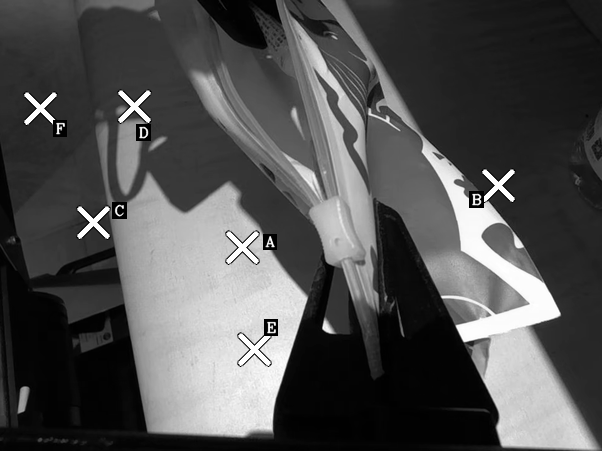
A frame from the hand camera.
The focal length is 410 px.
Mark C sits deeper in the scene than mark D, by 0.85 m.
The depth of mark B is 0.24 m.
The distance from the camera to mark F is 1.33 m.
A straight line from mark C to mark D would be 0.96 m long.
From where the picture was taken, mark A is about 0.24 m away.
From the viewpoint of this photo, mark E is 0.21 m away.
